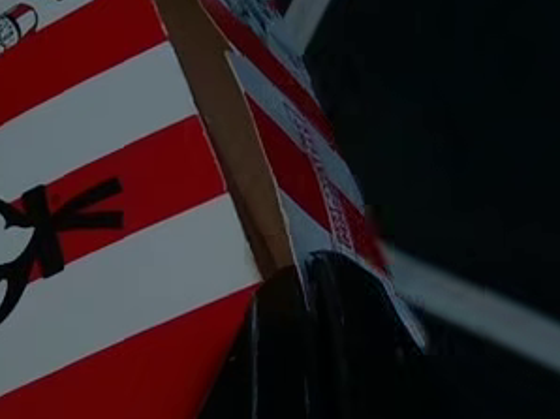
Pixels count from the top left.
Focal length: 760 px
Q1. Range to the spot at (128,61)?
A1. Estimated at 13 cm.

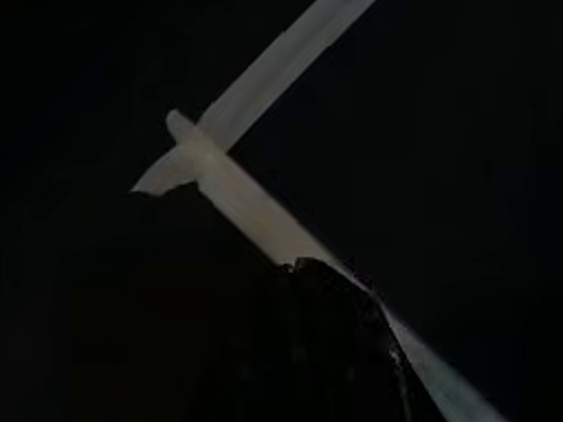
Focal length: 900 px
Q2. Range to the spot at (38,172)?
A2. Estimated at 59 cm.

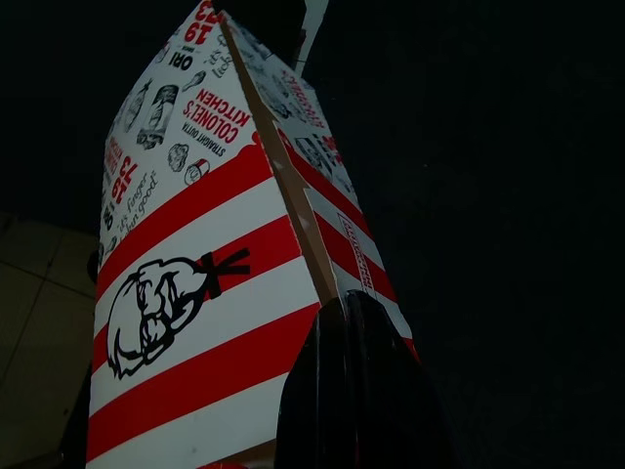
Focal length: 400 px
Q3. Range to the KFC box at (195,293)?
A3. Estimated at 13 cm.

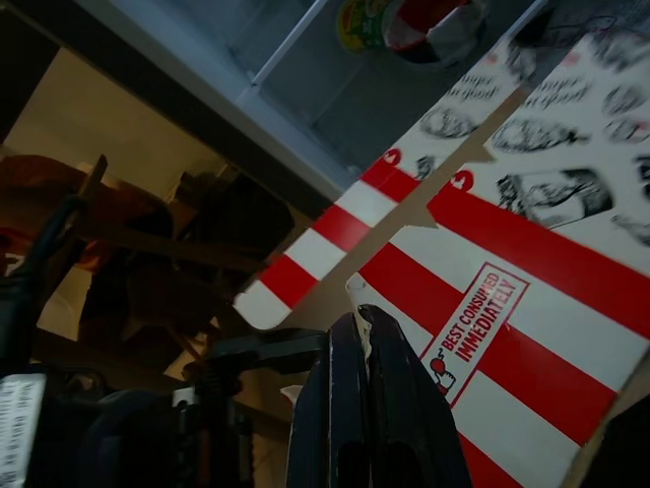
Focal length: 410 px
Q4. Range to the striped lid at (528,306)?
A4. Estimated at 12 cm.

